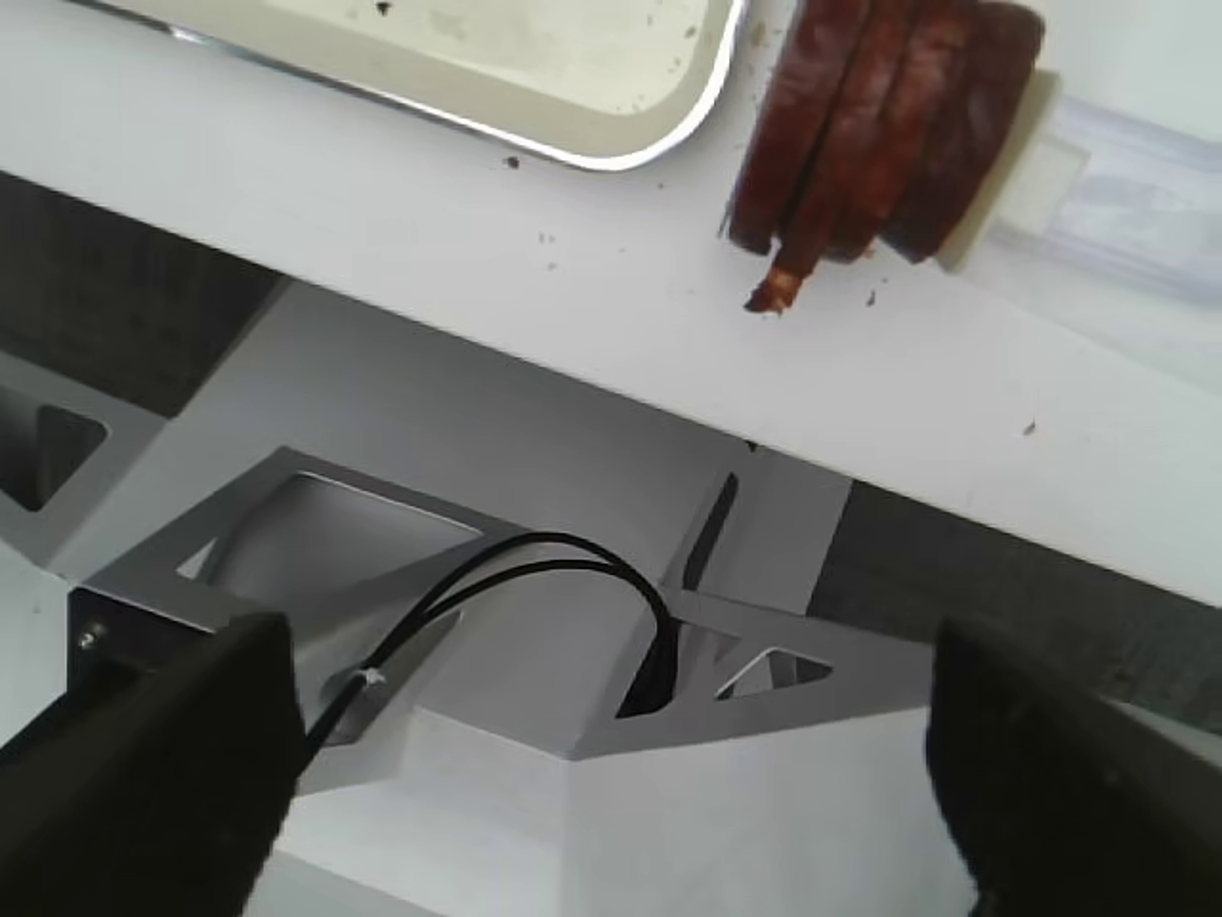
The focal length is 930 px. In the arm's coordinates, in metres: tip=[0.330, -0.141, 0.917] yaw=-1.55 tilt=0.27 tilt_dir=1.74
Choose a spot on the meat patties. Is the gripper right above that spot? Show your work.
Meat patties: pixel (890, 127)
Spot straight below the gripper: (758, 333)
Error right in the image ≈ 0.027 m
Error up in the image ≈ 0.060 m
Image right, in the arm's axes = (cos(yaw), sin(yaw)) = (cos(-1.55), sin(-1.55)) = (0.021, -1.000)
Image up, in the arm's axes = (-sin(yaw), cos(yaw)) = (1.000, 0.021)
Move = error right × image right + error up × image up = 0.027 × (0.021, -1.000) + 0.060 × (1.000, 0.021) = (0.061, -0.026) m
Goal = tip + move = (0.330, -0.141) + (0.061, -0.026) = (0.391, -0.167) m
Distance to move = √(0.061² + (-0.026)²) = 0.066 m
Lined up (within 0.02 m)? 0.066 ≥ 0.02, so no
